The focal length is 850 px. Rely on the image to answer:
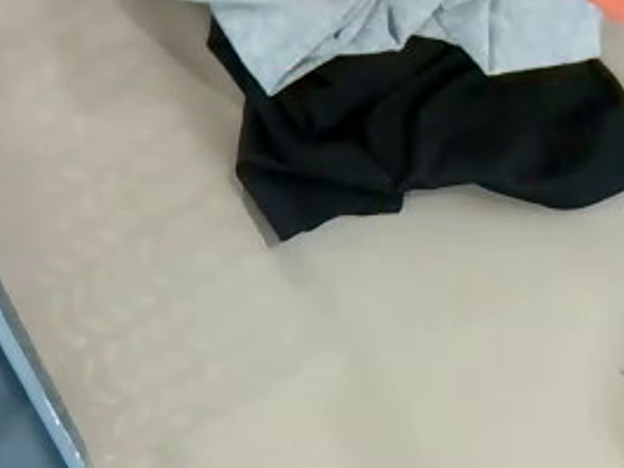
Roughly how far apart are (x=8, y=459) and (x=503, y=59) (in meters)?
0.32

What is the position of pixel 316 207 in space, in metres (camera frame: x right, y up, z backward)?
(0.002, 0.013, -0.419)

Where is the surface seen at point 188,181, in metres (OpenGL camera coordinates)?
(-0.062, 0.027, -0.425)

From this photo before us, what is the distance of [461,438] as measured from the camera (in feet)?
1.43

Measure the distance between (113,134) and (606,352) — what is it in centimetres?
29.6

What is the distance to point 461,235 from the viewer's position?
45.1cm

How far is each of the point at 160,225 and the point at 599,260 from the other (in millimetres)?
246

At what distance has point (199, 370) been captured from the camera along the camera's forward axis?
414mm

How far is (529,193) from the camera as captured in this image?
446mm

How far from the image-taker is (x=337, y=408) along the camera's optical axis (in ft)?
1.40

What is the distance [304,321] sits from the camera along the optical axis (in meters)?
0.43

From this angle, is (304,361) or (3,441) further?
(304,361)

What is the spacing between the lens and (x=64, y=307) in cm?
40.4

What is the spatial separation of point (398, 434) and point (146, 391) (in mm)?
131

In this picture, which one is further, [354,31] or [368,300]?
[368,300]

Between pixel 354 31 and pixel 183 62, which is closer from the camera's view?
pixel 354 31

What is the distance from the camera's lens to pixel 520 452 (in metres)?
0.44

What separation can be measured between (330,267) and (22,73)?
0.618 ft

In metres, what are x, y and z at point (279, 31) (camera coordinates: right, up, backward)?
(-0.014, 0.094, -0.388)

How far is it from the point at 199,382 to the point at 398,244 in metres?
0.12

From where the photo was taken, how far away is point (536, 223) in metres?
0.46
